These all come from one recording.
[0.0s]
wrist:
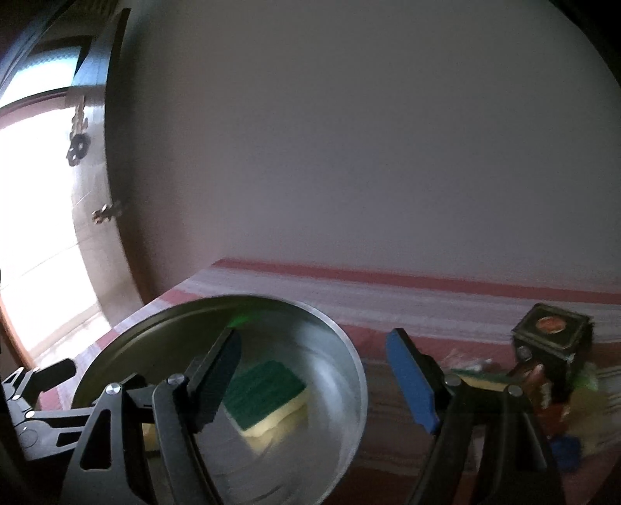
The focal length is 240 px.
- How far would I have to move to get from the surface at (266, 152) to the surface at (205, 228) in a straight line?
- 10.3 in
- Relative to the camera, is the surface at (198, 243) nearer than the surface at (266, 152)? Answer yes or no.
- No
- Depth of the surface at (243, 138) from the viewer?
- 16.3 in
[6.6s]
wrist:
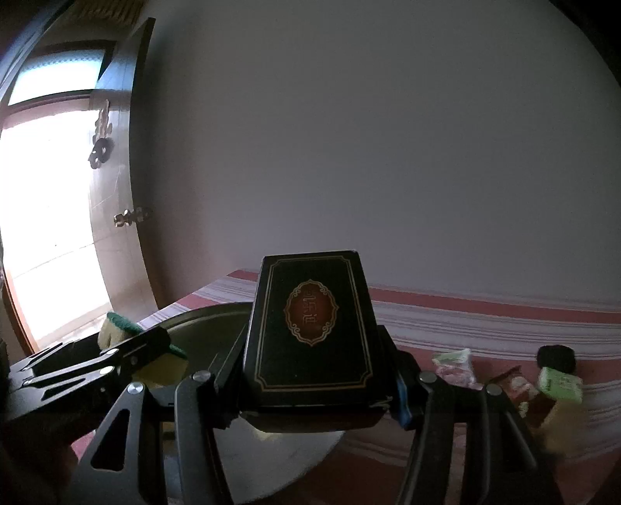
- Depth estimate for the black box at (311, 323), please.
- 3.6 in
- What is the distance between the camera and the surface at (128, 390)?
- 2.2 in
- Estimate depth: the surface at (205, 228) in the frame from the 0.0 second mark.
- 21.9 in
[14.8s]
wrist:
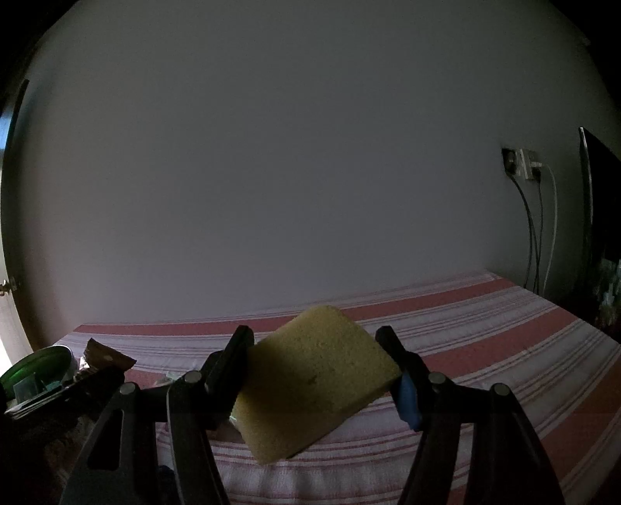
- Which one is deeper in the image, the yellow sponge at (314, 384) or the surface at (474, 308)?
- The surface at (474, 308)
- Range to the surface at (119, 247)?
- 16.1 in
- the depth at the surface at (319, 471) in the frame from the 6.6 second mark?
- 5.5 in
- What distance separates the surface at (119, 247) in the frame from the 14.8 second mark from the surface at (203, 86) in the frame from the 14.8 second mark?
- 15.1 in
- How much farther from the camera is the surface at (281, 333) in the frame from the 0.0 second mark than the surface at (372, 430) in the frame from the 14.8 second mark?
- 2.1 in
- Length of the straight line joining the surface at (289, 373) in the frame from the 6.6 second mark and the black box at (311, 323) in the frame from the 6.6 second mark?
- 0.9 in
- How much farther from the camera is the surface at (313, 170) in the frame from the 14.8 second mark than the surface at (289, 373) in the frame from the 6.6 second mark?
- 12.0 in
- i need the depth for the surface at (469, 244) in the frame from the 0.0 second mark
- 12.9 in
